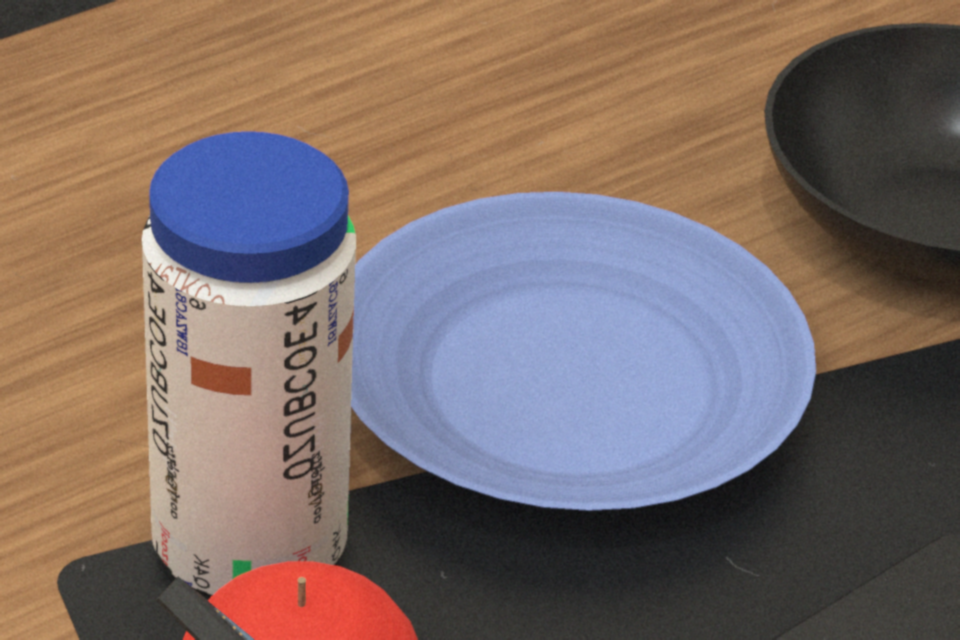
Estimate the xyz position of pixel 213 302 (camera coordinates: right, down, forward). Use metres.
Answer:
(-0.080, -0.005, 0.840)

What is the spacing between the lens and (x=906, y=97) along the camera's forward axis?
113.9 cm

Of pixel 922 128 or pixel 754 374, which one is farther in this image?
pixel 922 128

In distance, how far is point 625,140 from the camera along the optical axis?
1.138 m

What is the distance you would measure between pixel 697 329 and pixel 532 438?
0.086m

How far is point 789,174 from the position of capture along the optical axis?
1.054m

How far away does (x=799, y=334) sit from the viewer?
1013mm

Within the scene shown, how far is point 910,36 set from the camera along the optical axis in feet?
3.724

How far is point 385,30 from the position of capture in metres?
1.190

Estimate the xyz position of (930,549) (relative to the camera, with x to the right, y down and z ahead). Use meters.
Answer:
(0.152, 0.078, 0.946)

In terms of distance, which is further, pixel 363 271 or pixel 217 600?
pixel 363 271

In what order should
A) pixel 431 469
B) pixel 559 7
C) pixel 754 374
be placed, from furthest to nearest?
pixel 559 7
pixel 754 374
pixel 431 469

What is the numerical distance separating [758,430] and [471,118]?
0.750 ft

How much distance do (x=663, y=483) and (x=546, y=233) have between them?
14.2cm

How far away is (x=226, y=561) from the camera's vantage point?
0.909 metres

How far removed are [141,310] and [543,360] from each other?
0.496 feet

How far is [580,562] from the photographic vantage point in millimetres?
949

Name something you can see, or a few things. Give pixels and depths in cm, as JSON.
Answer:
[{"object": "plate", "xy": [576, 351], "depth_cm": 102.8}]
